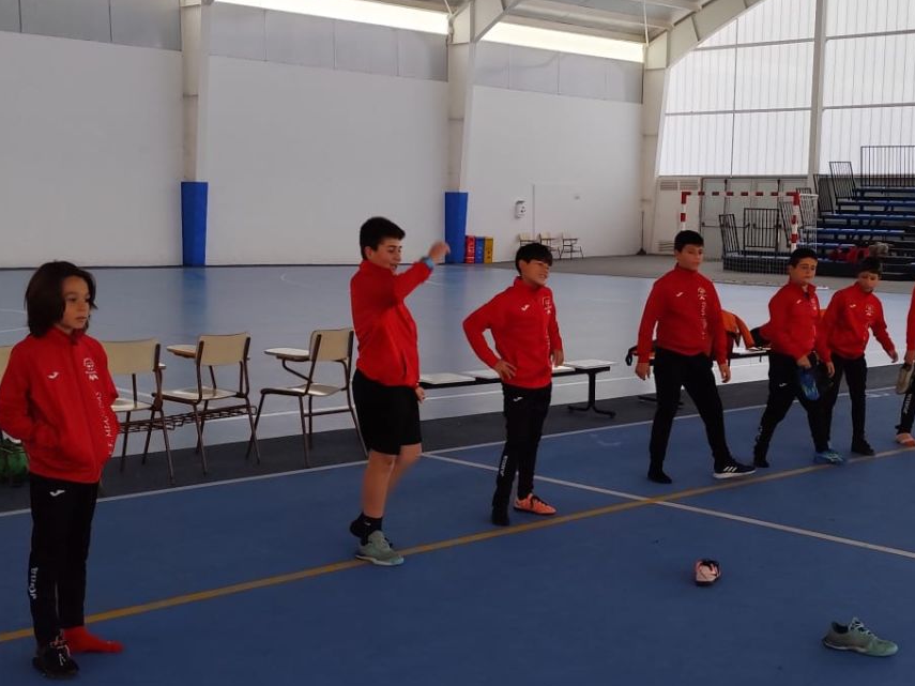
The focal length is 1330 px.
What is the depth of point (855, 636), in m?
5.902
